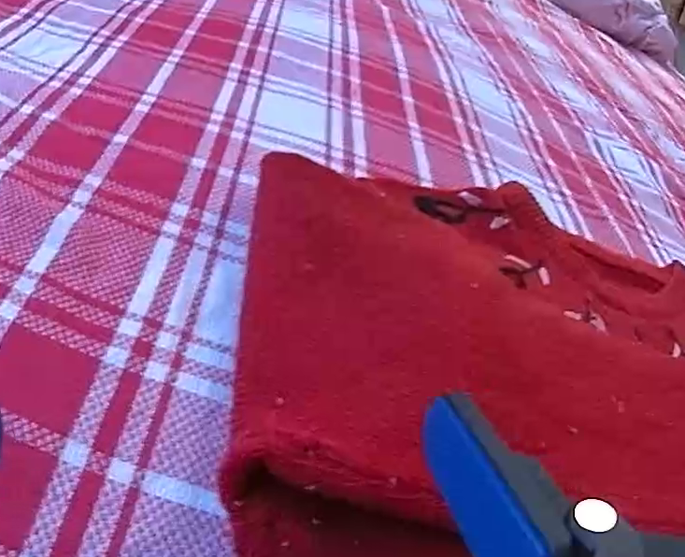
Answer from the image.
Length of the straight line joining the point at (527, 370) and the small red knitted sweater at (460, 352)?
about 3.2cm
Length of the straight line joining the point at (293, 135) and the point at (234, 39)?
about 13.6cm
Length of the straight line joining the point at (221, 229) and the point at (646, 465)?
about 21.4cm
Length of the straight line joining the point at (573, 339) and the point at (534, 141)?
about 26.2cm
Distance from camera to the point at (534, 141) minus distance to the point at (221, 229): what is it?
about 21.4cm
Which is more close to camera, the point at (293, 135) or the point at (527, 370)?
the point at (527, 370)
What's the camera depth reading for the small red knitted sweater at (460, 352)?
about 21.4cm
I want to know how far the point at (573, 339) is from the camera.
about 24.3cm
